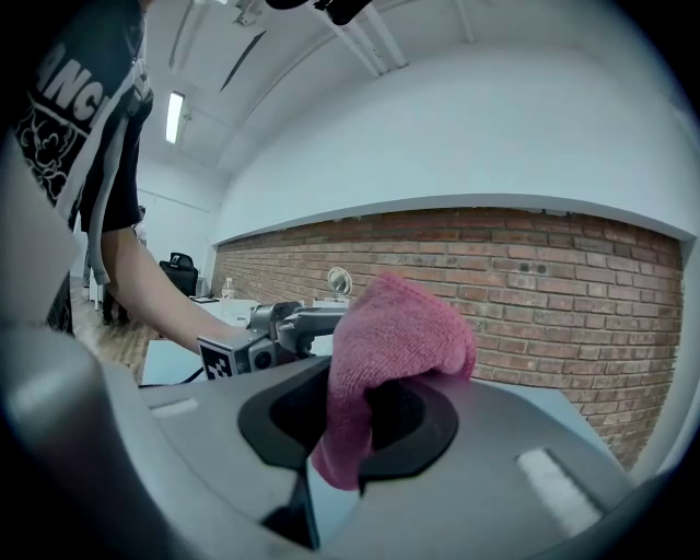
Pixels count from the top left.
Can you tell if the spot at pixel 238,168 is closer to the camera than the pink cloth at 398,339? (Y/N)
N

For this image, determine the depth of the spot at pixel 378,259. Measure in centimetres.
Approximately 79.6 centimetres.

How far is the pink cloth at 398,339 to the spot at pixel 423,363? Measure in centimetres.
Straight line: 1.8 centimetres.

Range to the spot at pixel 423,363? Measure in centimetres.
I'd estimate 7.3 centimetres.

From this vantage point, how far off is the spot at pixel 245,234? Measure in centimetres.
It's 165.1 centimetres away.

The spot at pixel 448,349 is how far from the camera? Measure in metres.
Around 0.077 metres.

